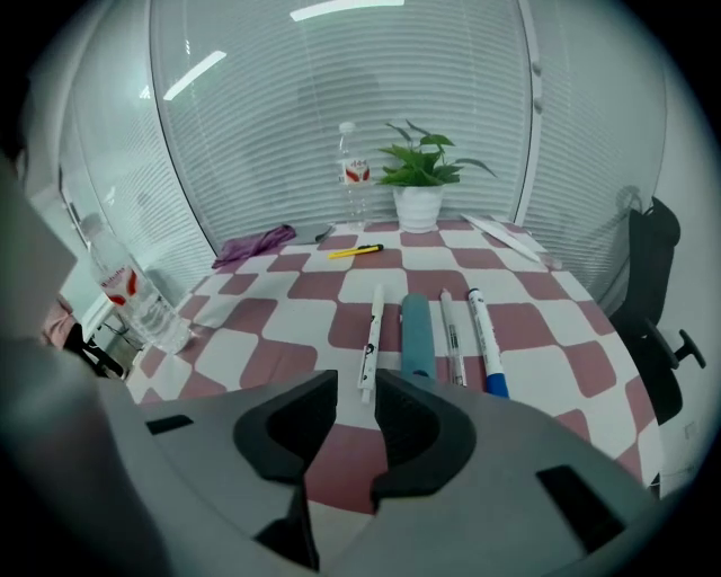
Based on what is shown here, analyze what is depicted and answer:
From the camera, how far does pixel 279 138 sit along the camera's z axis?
341mm

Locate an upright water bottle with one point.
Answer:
[354,178]

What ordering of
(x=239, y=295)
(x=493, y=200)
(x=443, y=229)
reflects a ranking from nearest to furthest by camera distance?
1. (x=239, y=295)
2. (x=443, y=229)
3. (x=493, y=200)

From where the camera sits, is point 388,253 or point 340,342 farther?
point 388,253

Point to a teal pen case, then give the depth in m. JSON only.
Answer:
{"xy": [417, 335], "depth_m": 0.150}

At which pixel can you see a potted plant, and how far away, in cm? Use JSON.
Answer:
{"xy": [421, 182], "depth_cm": 26.5}

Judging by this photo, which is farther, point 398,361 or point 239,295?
point 239,295

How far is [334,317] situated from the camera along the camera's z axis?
0.675 feet

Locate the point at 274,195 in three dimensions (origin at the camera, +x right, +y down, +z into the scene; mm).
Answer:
(-255, -273, 448)

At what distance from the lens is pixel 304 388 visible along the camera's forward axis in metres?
0.075

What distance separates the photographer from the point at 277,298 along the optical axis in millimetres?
249

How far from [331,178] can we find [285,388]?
0.482 meters

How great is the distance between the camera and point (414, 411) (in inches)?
2.57

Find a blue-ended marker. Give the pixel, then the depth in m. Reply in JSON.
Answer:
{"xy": [487, 337], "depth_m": 0.137}

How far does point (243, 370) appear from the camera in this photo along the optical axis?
0.160 meters

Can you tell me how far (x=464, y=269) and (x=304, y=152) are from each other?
46.5 cm

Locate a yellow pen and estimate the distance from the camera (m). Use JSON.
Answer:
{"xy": [354, 251], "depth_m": 0.307}

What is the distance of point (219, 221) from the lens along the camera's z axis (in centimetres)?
50.8

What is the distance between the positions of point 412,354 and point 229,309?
0.286 meters

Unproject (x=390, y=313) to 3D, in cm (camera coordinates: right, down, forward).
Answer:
(3.7, 3.3, 19.7)

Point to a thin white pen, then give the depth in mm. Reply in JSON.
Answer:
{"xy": [451, 333], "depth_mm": 159}

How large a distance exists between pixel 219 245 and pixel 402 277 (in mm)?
736

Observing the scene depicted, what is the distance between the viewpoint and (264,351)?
17.8 centimetres
